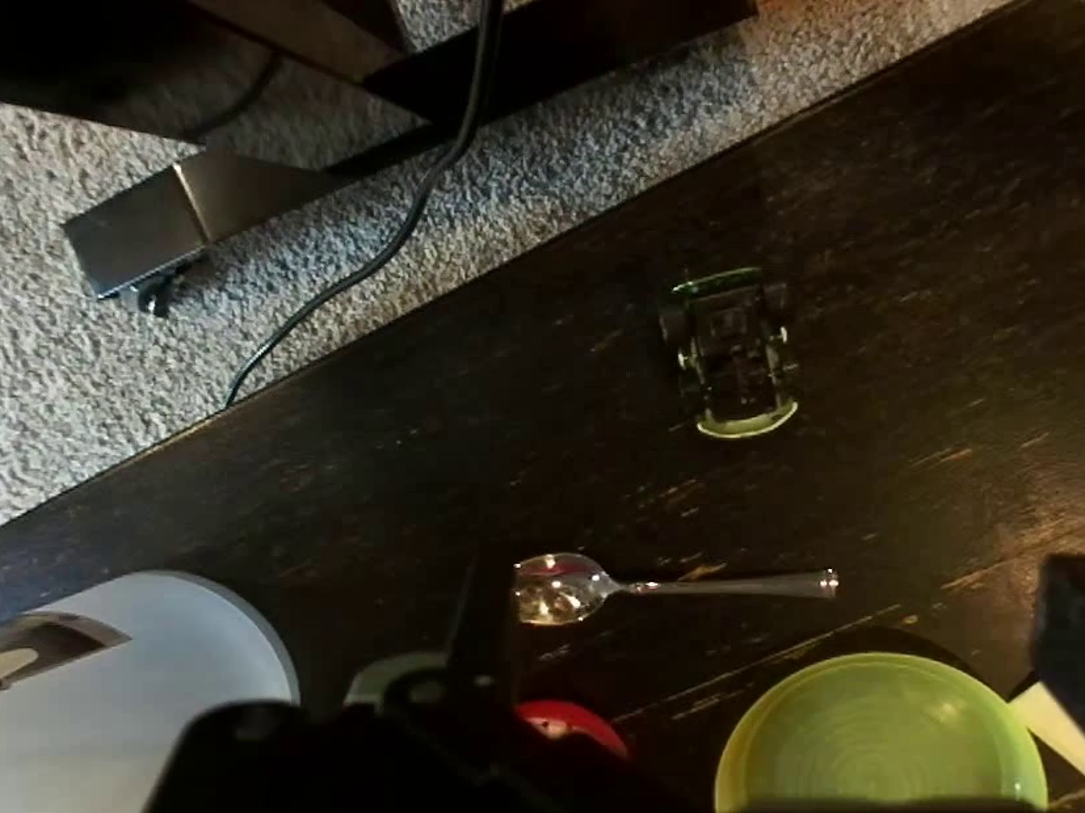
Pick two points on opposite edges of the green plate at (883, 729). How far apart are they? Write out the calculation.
True size ≈ 16.8 cm
Edges: (731, 735), (1025, 729)
Size in pixels = √((1025 - 731)² + (735 - 729)²) = 294 px
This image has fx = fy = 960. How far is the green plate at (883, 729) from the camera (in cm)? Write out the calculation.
Depth = focal length × true size / size in pixels = 960 × 16.8 / 294 = 54.9 cm
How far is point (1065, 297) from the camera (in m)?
0.50
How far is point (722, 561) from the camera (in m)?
0.55
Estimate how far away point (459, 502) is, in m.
0.56
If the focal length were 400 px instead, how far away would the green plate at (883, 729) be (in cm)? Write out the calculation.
Depth = focal length × true size / size in pixels = 400 × 16.8 / 294 = 22.9 cm
